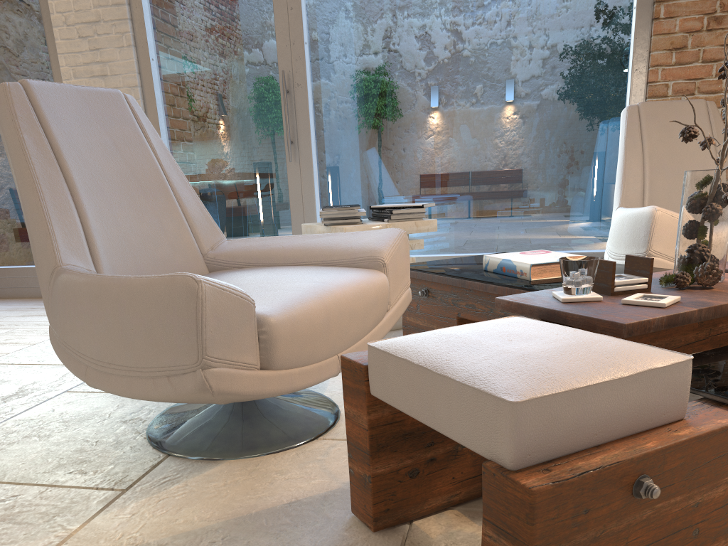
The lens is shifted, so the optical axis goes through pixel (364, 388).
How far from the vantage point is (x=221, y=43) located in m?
3.80

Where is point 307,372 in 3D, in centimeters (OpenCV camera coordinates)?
(-14, -4, 155)

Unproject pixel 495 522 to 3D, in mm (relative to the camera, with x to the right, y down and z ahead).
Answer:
(180, 184, 849)

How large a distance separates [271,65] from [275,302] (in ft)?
9.63

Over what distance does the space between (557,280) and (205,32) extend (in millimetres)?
3016

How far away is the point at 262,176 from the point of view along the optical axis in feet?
13.1

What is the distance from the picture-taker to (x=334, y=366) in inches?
65.2

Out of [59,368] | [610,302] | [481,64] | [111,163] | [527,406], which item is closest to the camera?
[527,406]

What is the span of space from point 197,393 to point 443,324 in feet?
4.40

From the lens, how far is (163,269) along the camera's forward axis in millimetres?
1944

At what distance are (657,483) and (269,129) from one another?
143 inches

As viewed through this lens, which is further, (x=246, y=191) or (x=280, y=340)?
(x=246, y=191)

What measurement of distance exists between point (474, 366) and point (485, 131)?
3159mm

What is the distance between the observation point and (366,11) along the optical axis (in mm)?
3575

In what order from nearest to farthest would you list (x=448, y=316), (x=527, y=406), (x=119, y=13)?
(x=527, y=406) < (x=448, y=316) < (x=119, y=13)

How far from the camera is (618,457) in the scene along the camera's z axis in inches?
33.2

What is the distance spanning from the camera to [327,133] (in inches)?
151

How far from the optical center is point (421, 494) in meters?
1.28

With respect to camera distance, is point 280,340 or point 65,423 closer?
point 280,340

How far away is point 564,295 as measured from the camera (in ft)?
4.83

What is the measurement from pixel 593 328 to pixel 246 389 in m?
0.75

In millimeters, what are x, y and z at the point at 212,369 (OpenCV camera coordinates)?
(-306, -39, 1256)

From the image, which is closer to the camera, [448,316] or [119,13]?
[448,316]
